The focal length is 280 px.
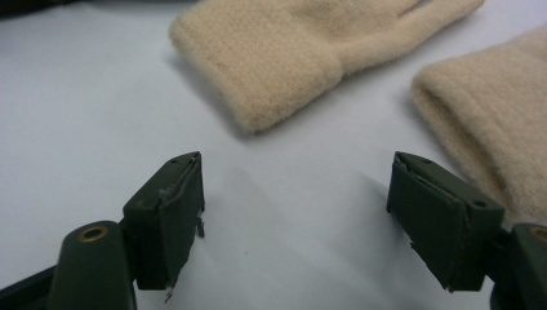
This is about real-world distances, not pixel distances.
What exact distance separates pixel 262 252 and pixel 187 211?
0.04 meters

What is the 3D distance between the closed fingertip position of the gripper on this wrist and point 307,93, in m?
0.04

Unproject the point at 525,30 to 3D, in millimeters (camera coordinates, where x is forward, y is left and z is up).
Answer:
(162, -147, 72)

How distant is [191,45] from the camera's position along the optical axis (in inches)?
4.97

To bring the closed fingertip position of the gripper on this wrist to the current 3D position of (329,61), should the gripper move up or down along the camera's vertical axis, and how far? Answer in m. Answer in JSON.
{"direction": "up", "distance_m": 0.048}

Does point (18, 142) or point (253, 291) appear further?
point (18, 142)

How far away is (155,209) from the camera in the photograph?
0.199 feet

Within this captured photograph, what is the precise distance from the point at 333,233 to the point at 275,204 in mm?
24

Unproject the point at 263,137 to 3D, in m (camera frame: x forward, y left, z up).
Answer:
(0.123, 0.004, 0.007)

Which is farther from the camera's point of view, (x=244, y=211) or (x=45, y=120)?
(x=45, y=120)

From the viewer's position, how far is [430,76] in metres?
0.12

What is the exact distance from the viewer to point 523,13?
17.0cm

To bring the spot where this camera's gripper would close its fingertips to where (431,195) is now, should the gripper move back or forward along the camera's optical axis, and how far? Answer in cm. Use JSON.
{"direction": "back", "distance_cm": 4.2}

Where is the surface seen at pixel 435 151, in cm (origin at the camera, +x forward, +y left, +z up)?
(12.0, -7.0, 0.1)

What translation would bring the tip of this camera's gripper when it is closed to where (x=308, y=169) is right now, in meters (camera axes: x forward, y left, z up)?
(0.003, -0.006, 0.000)

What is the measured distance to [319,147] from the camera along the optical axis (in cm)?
12.1

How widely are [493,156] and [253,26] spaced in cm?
11.0

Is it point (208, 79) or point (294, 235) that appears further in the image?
point (208, 79)

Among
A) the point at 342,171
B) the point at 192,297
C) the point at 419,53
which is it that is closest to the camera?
the point at 192,297

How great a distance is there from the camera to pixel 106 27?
0.534ft

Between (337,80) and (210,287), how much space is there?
9.9 cm

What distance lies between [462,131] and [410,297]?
0.07 meters

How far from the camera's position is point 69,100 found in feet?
0.44

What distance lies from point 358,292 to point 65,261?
0.272ft

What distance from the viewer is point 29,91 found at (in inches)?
5.36

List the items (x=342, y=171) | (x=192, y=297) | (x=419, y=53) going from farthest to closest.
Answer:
(x=419, y=53) → (x=342, y=171) → (x=192, y=297)

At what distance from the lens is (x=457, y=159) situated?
0.370 ft
